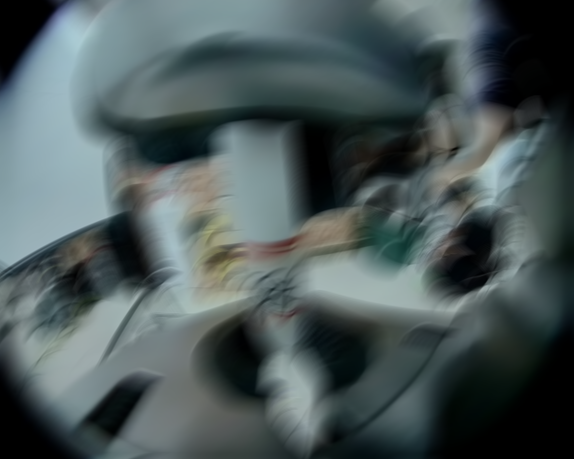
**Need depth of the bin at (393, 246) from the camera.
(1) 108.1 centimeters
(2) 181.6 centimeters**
1

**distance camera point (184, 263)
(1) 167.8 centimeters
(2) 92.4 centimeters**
2

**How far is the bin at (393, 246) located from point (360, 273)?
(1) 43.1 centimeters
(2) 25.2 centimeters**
1

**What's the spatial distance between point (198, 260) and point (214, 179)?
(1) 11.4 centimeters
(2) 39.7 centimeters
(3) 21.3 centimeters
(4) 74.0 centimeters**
4

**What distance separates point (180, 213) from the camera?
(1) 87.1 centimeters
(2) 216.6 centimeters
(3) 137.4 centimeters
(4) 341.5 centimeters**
1

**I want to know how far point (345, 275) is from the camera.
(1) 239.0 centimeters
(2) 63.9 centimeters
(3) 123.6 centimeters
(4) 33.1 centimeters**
3

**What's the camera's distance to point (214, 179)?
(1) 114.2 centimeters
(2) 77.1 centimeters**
1

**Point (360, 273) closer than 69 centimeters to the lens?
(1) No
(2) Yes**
1

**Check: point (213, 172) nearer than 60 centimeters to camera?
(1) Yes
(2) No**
2

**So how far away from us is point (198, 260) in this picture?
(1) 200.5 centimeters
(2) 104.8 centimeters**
2

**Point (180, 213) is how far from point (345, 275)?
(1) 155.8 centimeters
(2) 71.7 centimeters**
1

